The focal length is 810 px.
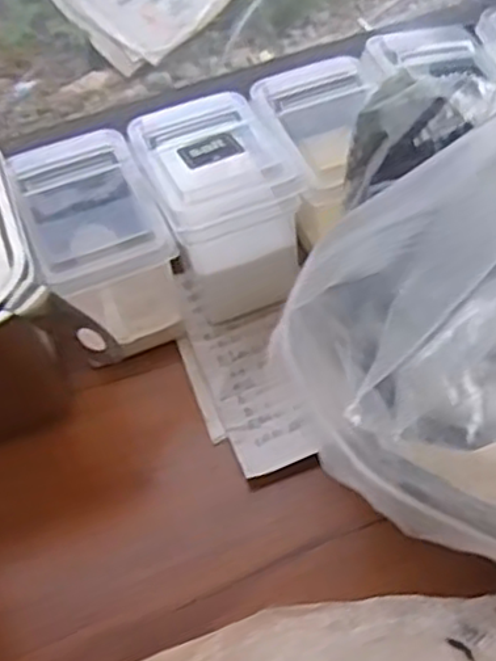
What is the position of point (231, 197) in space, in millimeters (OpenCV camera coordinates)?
(-8, -77, 491)

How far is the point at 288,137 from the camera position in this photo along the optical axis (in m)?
0.518

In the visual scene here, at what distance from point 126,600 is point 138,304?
193mm

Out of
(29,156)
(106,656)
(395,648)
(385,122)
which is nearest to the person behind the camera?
(395,648)

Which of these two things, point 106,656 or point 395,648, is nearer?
point 395,648

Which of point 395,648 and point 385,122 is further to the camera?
point 385,122

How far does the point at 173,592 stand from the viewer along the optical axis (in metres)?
0.510

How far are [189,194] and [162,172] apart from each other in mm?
32

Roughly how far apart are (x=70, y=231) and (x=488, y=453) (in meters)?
0.411

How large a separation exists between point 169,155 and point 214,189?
0.153 feet

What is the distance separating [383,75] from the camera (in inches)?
21.38

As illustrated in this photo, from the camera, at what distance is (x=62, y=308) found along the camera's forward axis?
449 millimetres

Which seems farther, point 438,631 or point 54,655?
point 54,655

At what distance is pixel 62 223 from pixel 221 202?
0.148m

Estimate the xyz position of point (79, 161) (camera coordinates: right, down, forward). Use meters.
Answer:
(-0.103, -0.103, 0.531)

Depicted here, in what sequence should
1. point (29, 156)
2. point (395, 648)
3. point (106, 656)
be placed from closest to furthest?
1. point (395, 648)
2. point (106, 656)
3. point (29, 156)

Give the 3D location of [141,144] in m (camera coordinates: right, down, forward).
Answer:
(-0.065, -0.114, 0.532)

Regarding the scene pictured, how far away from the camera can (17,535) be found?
532mm

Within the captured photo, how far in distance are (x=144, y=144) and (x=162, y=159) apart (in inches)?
1.00

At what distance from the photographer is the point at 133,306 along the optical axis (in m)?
0.549

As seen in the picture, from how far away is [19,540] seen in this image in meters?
0.531

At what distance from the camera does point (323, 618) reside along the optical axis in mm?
330

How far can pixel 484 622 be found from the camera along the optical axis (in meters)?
0.328
